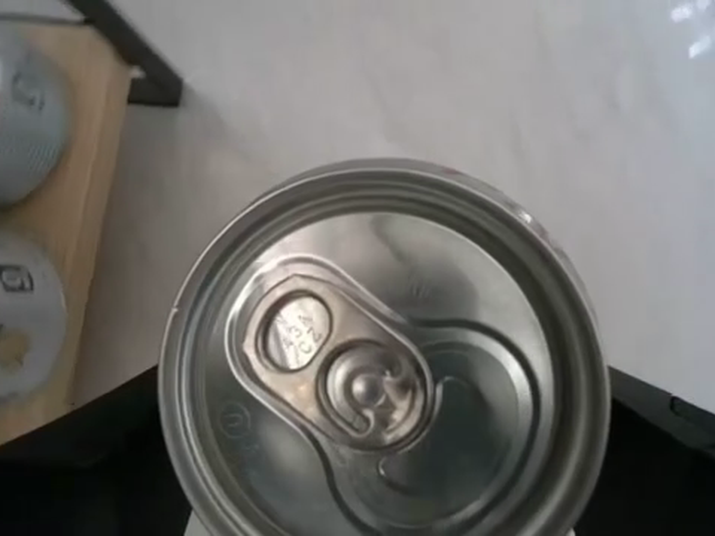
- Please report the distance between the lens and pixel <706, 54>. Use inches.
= 7.2
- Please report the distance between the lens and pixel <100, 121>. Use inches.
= 5.7
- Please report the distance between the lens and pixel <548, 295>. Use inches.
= 2.8
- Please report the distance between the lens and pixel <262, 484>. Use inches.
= 2.7
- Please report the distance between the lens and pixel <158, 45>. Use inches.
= 7.8
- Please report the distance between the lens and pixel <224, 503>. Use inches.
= 2.7
